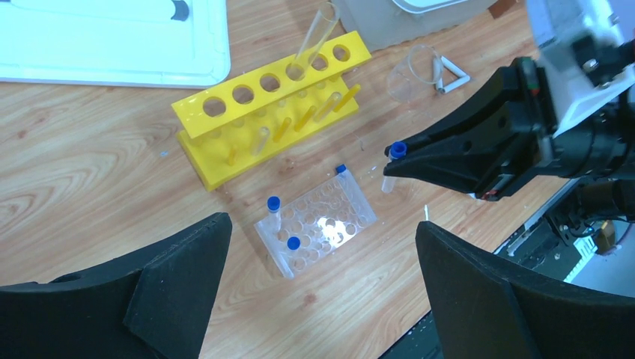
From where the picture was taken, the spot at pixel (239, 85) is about 32.8 centimeters away.
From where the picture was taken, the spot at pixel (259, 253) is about 39.0 centimeters away.
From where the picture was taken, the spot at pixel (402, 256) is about 45.2 centimeters away.
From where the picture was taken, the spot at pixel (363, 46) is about 38.3 centimeters away.
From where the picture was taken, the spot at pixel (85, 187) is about 34.3 centimeters away.
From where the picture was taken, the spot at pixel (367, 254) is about 43.5 centimeters away.
